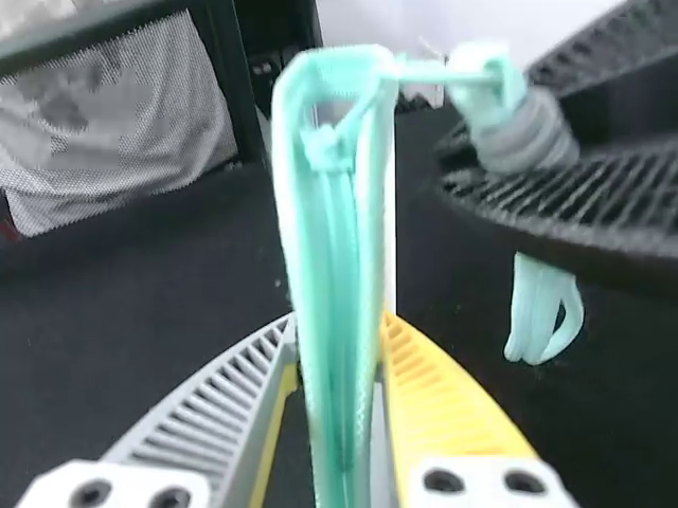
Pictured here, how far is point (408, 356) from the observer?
113mm

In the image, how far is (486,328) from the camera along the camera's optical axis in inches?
13.20

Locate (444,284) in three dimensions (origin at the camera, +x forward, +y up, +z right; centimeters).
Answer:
(37.9, -2.5, 8.4)

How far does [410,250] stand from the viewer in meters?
0.422

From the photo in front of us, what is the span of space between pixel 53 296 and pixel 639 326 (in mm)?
562

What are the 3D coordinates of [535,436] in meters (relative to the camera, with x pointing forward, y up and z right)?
(0.273, -0.105, 0.112)

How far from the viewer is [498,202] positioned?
112 mm

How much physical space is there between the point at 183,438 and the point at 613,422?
0.851 feet

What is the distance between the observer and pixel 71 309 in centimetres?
51.1

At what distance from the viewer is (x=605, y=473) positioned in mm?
247

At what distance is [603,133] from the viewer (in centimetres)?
11.2

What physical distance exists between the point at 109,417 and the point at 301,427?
169mm

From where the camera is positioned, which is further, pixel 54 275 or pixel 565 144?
pixel 54 275

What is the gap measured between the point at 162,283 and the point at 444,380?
447mm

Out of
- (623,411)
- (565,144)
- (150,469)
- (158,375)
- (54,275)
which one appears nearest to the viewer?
(150,469)

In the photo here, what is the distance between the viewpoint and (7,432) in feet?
1.327

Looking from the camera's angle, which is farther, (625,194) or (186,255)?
(186,255)

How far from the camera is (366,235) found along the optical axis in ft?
0.365

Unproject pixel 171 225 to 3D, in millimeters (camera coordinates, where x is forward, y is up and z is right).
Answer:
(579, 32, -202)

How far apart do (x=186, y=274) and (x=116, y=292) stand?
82 mm

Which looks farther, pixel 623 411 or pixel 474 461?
pixel 623 411

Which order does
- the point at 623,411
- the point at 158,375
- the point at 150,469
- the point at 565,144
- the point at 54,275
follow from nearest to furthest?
1. the point at 150,469
2. the point at 565,144
3. the point at 623,411
4. the point at 158,375
5. the point at 54,275

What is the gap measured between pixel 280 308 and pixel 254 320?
2.4 centimetres
